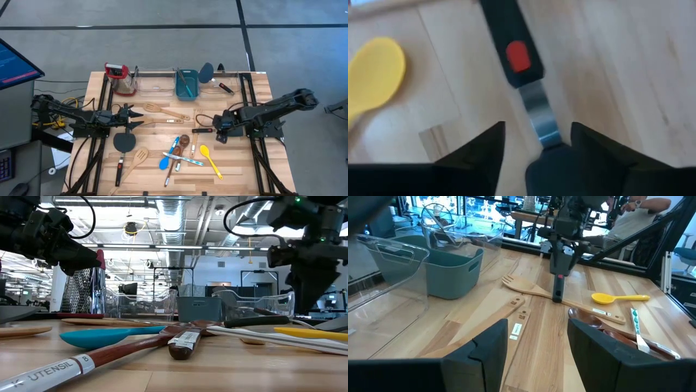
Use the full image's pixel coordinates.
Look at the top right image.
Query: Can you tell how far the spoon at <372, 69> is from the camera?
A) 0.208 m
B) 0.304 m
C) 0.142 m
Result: C)
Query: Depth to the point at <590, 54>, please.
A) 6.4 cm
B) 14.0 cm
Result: B)
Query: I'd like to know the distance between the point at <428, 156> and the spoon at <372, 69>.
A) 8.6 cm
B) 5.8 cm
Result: A)
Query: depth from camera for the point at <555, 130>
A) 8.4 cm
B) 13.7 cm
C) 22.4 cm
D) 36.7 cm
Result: B)
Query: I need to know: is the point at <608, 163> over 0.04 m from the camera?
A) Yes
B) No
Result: A)
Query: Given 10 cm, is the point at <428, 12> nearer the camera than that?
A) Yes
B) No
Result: B)
